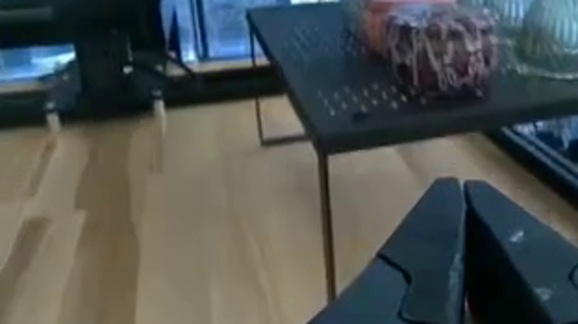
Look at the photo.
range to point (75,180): 23.0 in
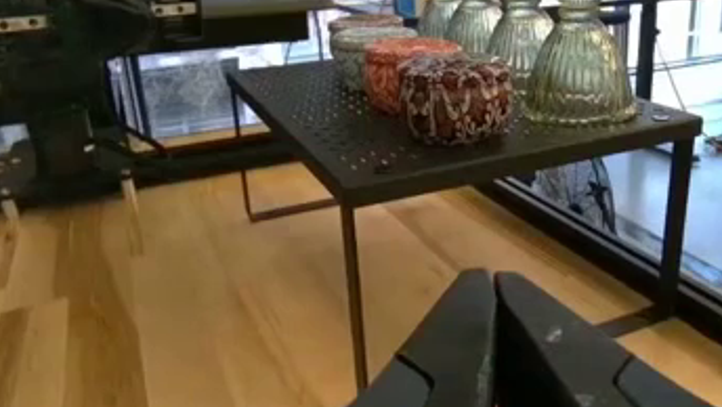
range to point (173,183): 29.4 in
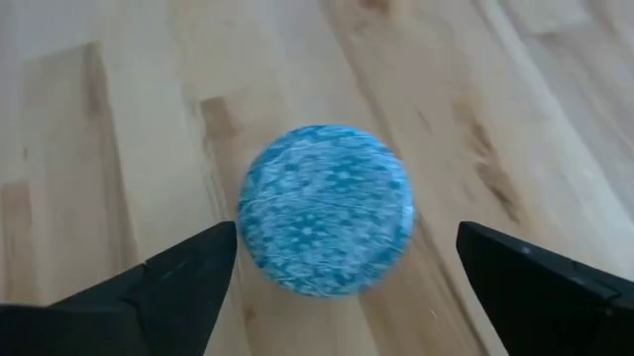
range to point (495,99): 6.4 in
